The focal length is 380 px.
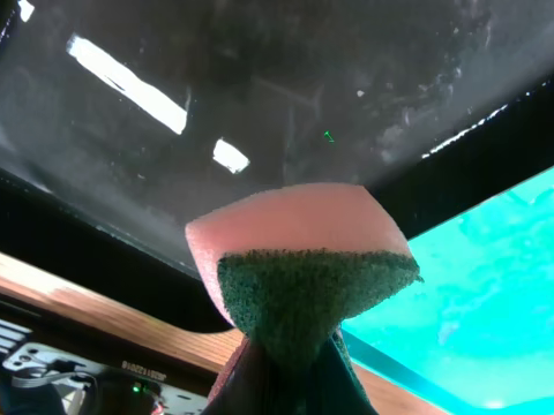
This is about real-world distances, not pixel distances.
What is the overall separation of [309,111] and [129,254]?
14.7cm

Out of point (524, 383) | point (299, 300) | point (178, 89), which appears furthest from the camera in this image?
point (524, 383)

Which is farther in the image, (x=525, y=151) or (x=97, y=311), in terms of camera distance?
(x=97, y=311)

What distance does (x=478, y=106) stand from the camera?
0.168 m

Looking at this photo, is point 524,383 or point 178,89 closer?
point 178,89

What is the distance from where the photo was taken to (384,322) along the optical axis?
310mm

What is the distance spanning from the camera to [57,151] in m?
0.194

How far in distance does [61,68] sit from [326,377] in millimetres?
167

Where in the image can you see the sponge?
(305, 259)

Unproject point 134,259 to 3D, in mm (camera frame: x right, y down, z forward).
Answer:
(-90, 33, 240)

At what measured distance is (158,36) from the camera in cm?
15.2

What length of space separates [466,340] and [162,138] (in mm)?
309

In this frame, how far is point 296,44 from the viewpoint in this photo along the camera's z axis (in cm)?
15.2

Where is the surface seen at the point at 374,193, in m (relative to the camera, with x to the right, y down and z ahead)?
(0.054, -0.008, 0.206)

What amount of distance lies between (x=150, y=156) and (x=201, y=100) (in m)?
0.044

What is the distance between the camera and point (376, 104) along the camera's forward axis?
169mm

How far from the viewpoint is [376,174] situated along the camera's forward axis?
0.650ft

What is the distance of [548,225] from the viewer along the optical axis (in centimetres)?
22.2
